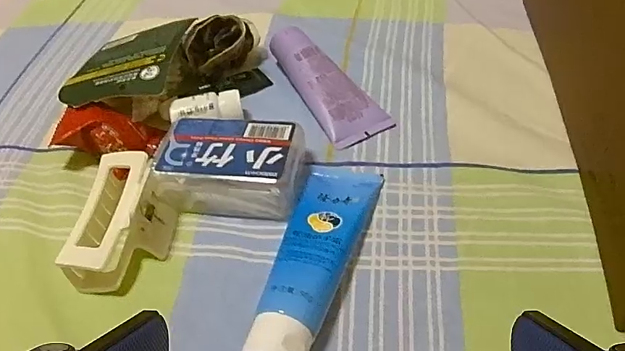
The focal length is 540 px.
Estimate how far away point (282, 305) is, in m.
0.24
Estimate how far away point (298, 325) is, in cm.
23.2
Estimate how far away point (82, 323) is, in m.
0.26
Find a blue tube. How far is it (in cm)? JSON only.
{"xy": [334, 208], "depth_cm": 29.7}
